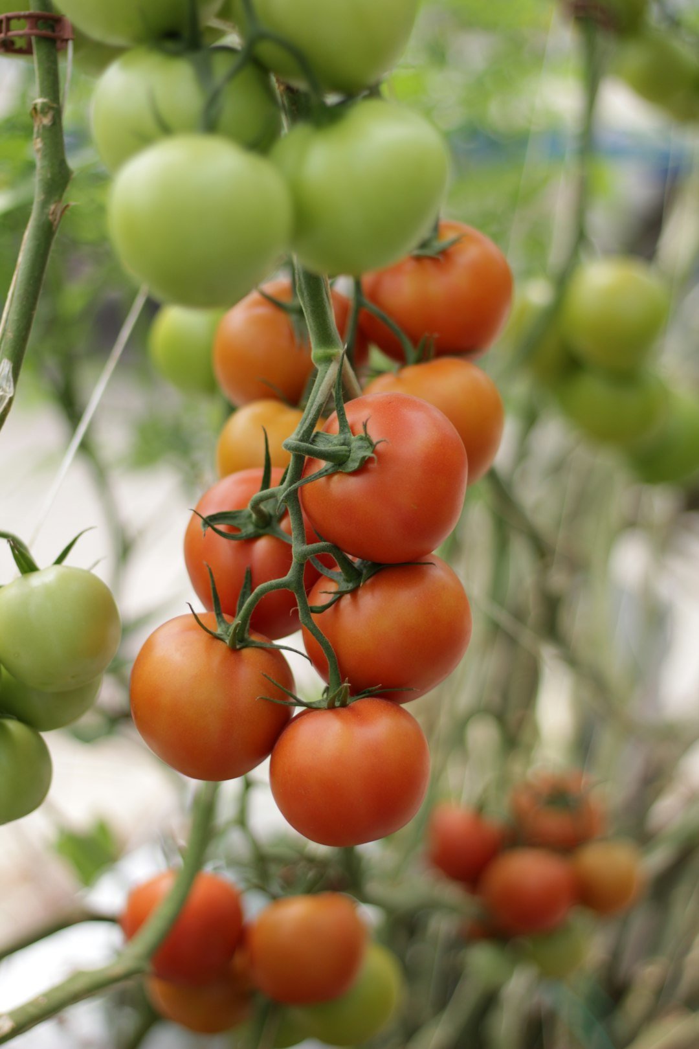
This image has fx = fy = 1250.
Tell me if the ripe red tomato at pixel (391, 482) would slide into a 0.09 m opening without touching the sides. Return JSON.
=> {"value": true}
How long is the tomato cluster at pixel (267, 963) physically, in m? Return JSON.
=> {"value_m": 0.183}
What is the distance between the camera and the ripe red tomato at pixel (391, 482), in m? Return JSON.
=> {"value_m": 0.475}
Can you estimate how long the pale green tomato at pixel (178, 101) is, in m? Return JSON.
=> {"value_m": 0.062}
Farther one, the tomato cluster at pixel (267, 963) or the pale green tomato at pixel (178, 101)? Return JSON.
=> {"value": "tomato cluster"}
